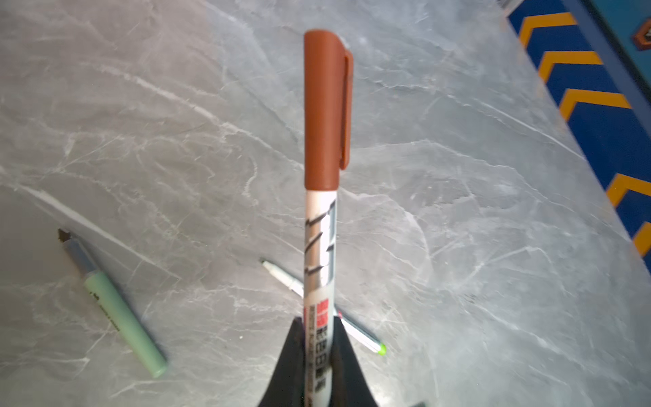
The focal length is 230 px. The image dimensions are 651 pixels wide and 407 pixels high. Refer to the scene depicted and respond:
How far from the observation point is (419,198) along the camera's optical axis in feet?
0.870

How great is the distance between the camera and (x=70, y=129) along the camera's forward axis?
189mm

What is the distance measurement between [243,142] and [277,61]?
0.355 ft

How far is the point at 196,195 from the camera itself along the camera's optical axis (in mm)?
201

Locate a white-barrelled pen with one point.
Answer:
[320, 253]

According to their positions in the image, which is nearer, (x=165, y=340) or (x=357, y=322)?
(x=165, y=340)

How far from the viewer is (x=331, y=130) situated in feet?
0.211

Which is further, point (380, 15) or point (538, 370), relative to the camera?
point (380, 15)

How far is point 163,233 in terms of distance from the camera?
0.186 m

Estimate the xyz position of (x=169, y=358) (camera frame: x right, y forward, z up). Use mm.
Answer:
(-108, 166, -108)

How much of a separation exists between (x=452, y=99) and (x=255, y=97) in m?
0.276

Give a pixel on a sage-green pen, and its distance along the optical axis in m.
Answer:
(119,310), 0.160 m

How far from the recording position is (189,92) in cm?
22.5

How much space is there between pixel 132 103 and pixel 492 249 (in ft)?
1.340

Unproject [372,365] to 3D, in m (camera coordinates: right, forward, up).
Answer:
(0.048, 0.202, -0.138)

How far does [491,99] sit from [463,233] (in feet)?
0.733

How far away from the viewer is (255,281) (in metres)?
0.195

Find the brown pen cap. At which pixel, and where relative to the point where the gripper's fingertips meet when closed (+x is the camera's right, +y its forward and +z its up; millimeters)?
(323,105), offset (1, -32, 75)

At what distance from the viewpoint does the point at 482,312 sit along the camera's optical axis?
0.810 feet

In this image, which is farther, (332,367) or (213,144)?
(213,144)
